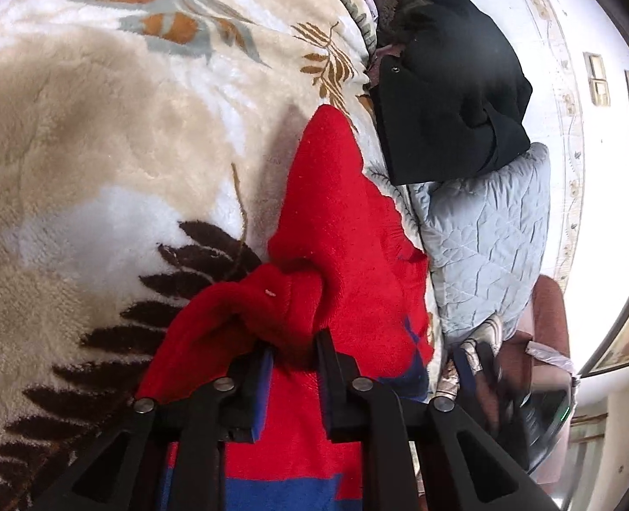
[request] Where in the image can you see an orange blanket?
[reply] Can't see any orange blanket
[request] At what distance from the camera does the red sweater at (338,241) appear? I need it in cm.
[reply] 12.3 cm
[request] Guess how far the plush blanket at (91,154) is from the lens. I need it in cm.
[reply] 5.5 cm
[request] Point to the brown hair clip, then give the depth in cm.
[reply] Brown hair clip not visible
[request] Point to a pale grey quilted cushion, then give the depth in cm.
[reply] (489,241), 43.7 cm
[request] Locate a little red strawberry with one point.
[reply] Not in frame
